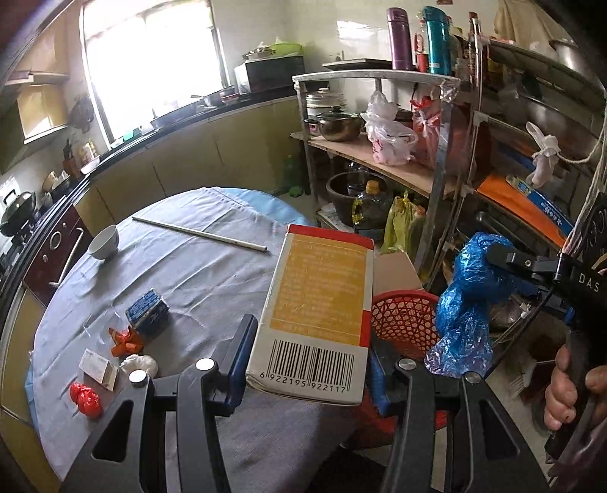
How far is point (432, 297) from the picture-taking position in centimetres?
35.2

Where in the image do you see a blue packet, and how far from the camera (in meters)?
(148, 313), 0.290 meters

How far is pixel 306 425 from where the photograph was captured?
206 mm

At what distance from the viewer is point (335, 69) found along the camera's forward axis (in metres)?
0.71

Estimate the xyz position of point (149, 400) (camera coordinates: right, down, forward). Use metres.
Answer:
(-0.052, 0.048, 0.056)

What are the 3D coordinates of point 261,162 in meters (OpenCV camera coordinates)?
(-0.282, -0.676, 1.485)

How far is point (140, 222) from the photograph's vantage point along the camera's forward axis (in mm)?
581

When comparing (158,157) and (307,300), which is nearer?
(307,300)

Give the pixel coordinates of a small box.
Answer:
(98,369)

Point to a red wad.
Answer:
[85, 393]

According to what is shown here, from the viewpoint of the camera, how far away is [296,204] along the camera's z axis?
1.61m

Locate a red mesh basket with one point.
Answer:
(406, 319)

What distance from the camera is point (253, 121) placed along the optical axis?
127.9 centimetres

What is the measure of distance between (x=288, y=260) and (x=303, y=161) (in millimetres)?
1606

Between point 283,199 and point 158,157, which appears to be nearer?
point 158,157

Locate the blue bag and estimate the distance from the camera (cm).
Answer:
[474,287], 14.1 cm

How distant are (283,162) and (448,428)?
1698mm

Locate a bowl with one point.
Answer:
[104,241]

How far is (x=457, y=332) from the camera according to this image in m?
0.14

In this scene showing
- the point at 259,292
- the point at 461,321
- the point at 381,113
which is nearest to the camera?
the point at 461,321

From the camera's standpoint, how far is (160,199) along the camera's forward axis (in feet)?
4.19

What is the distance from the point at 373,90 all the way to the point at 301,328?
54.26 inches

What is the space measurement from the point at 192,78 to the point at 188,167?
0.95 meters
